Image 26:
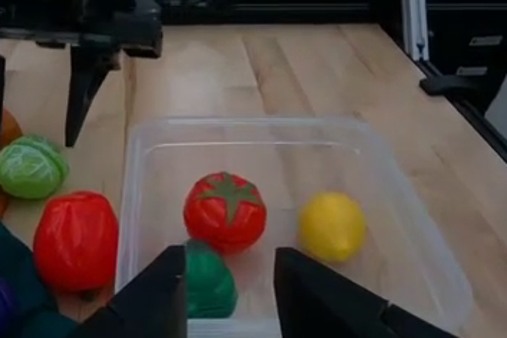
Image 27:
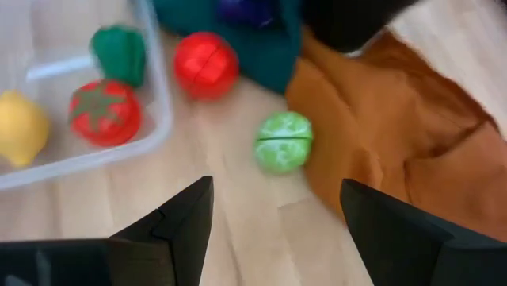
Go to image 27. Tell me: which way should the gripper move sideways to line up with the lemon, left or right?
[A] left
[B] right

A

